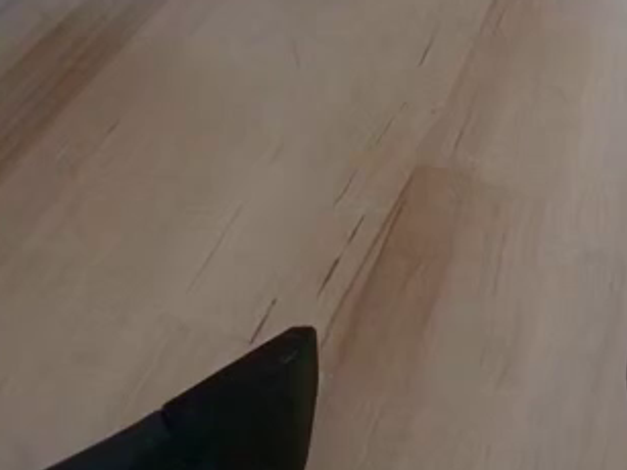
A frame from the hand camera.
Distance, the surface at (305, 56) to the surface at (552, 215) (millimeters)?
101 millimeters
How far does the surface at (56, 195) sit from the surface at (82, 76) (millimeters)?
49 millimeters
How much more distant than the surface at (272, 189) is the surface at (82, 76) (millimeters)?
32 millimeters
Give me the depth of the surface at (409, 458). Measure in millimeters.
150 millimeters
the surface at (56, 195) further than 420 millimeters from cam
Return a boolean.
False
